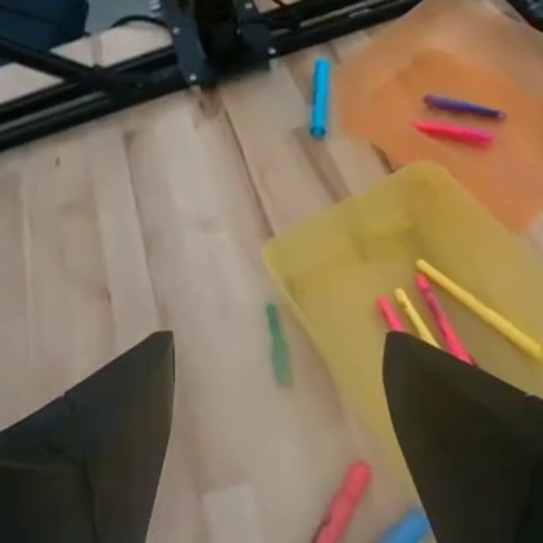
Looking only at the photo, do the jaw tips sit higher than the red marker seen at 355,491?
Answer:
yes
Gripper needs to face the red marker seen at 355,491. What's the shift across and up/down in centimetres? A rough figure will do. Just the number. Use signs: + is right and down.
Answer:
[8, 24]
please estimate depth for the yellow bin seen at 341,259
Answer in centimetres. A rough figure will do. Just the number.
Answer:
50
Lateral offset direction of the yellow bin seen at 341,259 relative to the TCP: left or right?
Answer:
right
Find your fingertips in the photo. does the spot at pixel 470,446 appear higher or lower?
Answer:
lower
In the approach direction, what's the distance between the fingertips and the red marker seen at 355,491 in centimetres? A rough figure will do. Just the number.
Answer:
21
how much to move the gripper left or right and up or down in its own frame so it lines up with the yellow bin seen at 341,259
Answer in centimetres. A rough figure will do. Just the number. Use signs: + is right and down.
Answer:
[9, 11]
